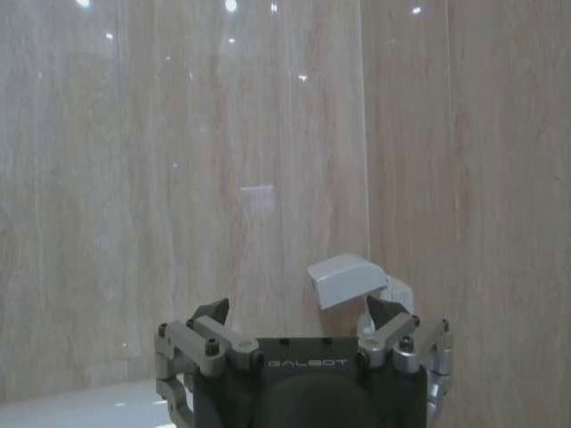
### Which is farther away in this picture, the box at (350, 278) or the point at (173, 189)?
It's the point at (173, 189).

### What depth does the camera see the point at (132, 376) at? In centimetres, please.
Roughly 52.4 centimeters from the viewpoint.

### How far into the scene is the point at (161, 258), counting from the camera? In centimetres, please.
It's about 53.9 centimeters away.

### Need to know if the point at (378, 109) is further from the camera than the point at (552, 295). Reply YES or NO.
YES.

